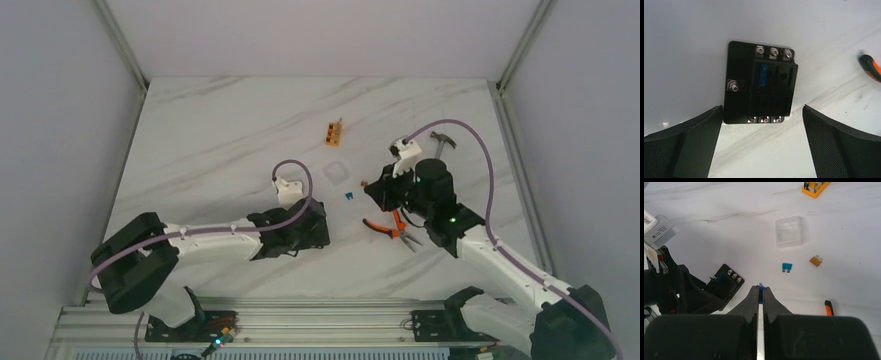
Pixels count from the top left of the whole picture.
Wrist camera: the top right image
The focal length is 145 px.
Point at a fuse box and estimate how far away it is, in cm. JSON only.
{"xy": [760, 84], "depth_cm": 13.7}
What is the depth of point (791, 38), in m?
0.155
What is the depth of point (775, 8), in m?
0.142
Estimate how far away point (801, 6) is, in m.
0.149
